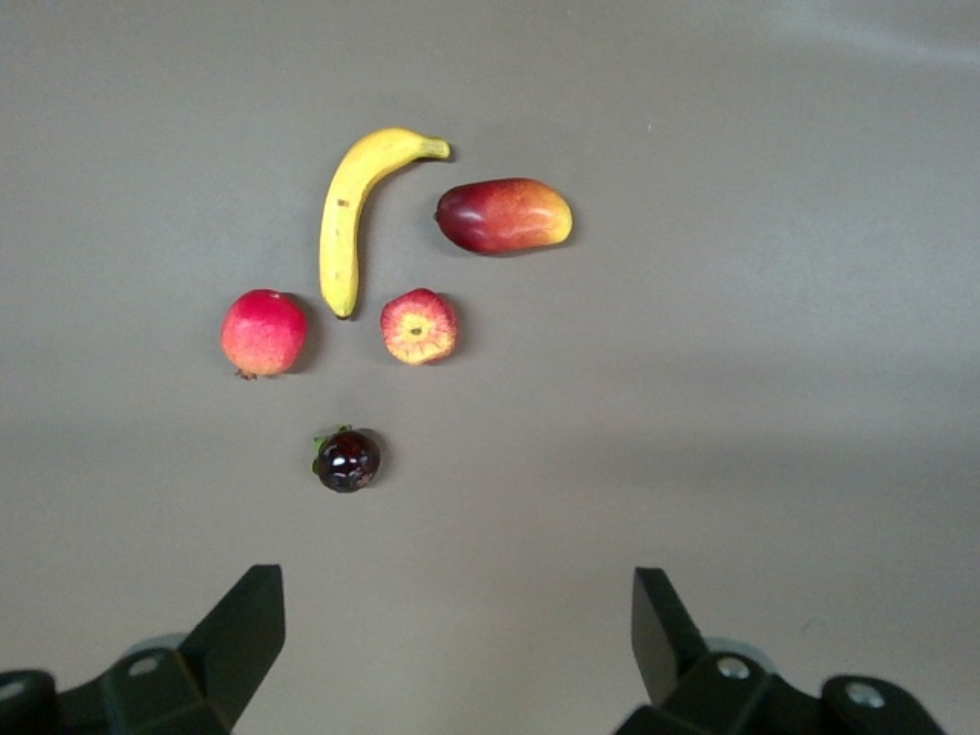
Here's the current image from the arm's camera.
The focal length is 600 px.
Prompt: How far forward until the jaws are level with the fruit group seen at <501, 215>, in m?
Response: around 0.374 metres

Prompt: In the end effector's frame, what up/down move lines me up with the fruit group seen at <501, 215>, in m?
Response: up by 0.170 metres

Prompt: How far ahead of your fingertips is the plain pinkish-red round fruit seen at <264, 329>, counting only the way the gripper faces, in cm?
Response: around 37.2 centimetres

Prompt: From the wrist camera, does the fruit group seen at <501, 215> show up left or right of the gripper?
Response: right

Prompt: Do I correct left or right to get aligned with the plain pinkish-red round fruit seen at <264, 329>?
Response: left

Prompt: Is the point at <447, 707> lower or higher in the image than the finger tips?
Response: lower

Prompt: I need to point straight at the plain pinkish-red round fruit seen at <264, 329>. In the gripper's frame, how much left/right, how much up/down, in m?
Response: left by 0.197 metres and up by 0.069 metres

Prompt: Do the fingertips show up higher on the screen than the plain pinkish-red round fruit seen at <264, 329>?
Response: no

